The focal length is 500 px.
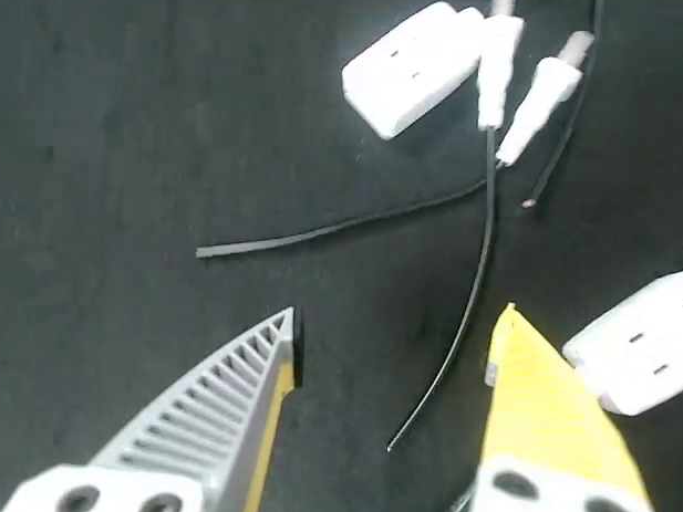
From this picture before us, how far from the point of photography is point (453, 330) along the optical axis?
7.47 inches

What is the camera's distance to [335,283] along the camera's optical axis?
0.637 feet

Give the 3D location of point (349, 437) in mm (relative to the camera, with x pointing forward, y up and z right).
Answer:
(185, -66, 3)

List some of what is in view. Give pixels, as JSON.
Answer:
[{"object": "black cord", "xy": [469, 307]}]

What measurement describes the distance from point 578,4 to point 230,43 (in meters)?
0.145

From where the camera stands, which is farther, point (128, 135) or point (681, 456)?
point (128, 135)

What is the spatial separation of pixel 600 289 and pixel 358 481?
0.113m

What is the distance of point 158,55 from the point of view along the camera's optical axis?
8.41 inches

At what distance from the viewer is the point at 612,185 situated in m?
0.196

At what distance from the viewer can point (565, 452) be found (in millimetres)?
85

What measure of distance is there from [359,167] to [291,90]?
4.4 cm

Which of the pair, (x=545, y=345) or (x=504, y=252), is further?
(x=504, y=252)

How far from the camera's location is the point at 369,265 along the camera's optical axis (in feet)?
0.639

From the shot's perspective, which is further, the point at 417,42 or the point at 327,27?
the point at 327,27

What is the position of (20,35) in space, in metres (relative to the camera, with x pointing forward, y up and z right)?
(0.218, 0.098, -0.143)

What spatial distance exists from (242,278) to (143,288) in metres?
0.040

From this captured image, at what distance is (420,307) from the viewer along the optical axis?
7.54 inches

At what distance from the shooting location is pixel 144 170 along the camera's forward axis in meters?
0.205
